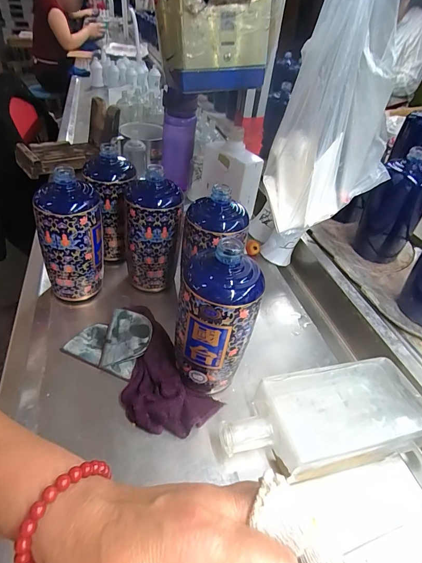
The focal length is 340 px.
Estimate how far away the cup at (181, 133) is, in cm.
76.5
